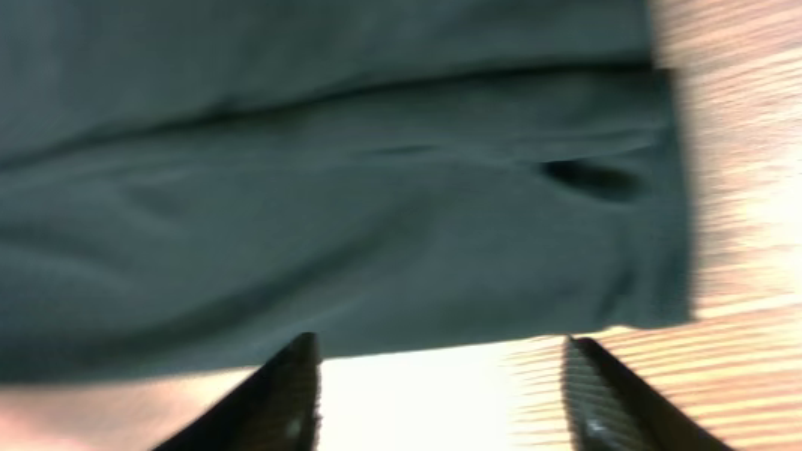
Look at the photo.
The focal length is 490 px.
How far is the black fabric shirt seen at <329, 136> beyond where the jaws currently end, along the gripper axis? Something like 10.3 cm.
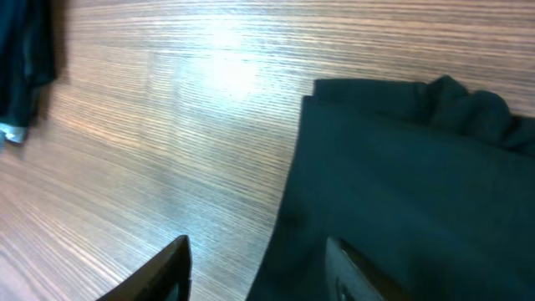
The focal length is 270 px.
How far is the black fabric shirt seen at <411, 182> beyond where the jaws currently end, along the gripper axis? Something like 6.4 cm.
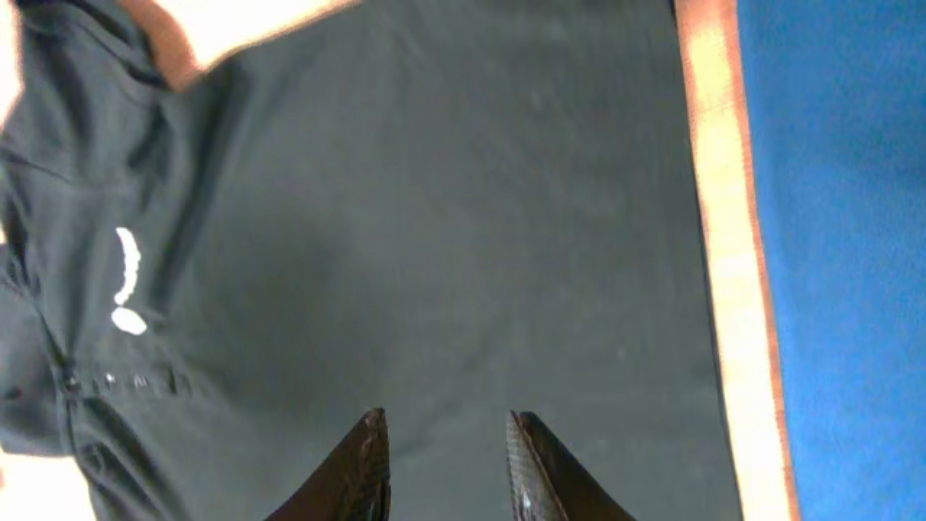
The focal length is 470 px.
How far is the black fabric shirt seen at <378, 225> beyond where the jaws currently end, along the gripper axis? Something like 22.1 cm.
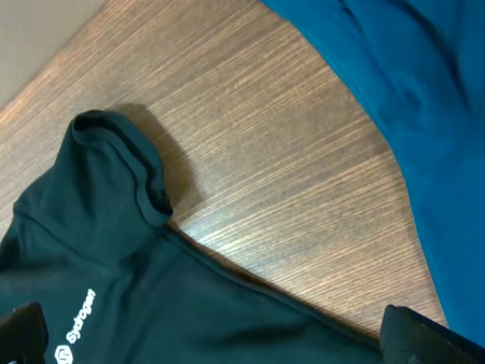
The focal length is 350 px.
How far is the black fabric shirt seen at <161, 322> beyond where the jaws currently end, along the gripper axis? Something like 16.2 cm.
